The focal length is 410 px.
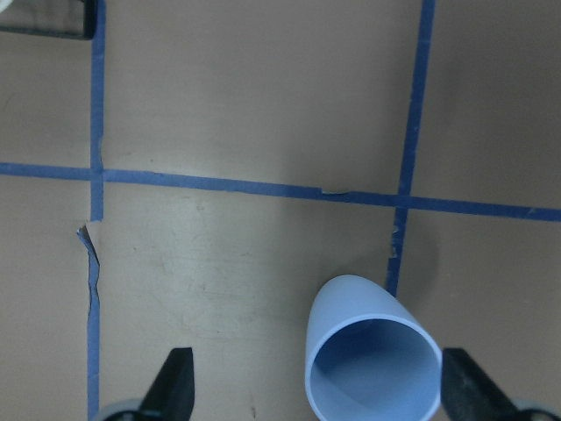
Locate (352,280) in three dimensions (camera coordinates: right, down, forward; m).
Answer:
(0.053, 0.051, 0.305)

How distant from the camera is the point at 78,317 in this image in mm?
333

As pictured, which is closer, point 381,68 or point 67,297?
point 381,68

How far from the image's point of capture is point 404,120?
305 mm

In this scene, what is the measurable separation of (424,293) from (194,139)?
0.219 meters

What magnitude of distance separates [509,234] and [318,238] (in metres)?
0.150

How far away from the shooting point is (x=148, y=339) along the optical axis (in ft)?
1.103

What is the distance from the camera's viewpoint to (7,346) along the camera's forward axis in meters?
0.338

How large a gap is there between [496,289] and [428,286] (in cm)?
5.5

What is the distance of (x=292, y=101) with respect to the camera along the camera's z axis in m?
0.303

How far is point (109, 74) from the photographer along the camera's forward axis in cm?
30.1

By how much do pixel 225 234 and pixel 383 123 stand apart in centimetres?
14.8

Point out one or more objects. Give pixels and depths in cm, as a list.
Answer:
- cup [373, 359]: 30.1 cm

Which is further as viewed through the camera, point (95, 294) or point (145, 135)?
point (95, 294)

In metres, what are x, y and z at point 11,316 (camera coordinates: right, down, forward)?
(-0.223, 0.086, 0.333)

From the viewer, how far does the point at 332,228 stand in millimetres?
320

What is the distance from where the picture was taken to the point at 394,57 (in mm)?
298

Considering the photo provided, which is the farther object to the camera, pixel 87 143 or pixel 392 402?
pixel 87 143
